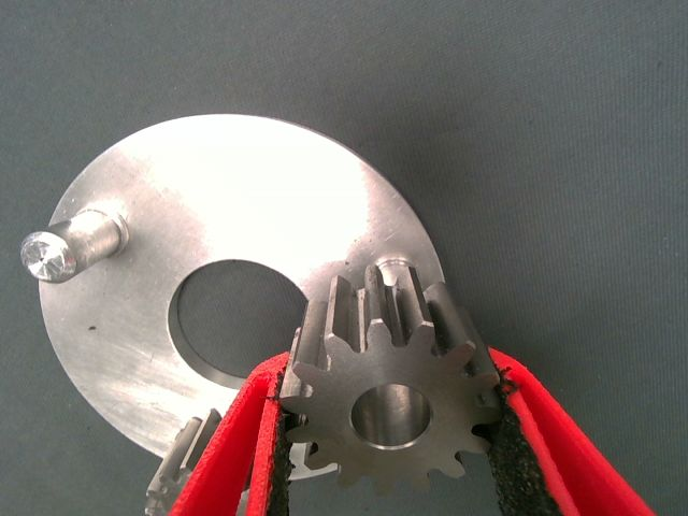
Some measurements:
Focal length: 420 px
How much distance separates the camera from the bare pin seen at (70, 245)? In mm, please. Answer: About 101 mm.
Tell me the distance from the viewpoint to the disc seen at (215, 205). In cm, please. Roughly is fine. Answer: Roughly 12 cm.
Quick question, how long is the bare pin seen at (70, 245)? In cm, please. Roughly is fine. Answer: 3 cm, roughly.
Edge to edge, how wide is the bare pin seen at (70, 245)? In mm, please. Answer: Approximately 14 mm.
